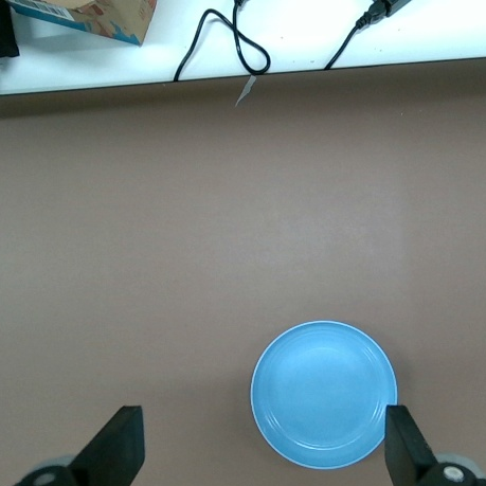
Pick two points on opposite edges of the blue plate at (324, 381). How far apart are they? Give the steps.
Actual size ≈ 19.8 cm
Edges: (297, 462), (348, 325)
Size in pixels = √((348 − 297)² + (462 − 325)²) = 146 px
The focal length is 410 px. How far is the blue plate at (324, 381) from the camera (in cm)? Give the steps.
Distance from the camera = focal length × actual size ÷ size in pixels = 410 × 19.8 ÷ 146 = 55.6 cm
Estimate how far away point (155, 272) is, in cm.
59.6
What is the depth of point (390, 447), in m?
0.141
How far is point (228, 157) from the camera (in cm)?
60.9
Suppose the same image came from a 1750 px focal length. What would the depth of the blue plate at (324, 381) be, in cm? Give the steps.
Distance from the camera = focal length × actual size ÷ size in pixels = 1750 × 19.8 ÷ 146 = 237.3 cm
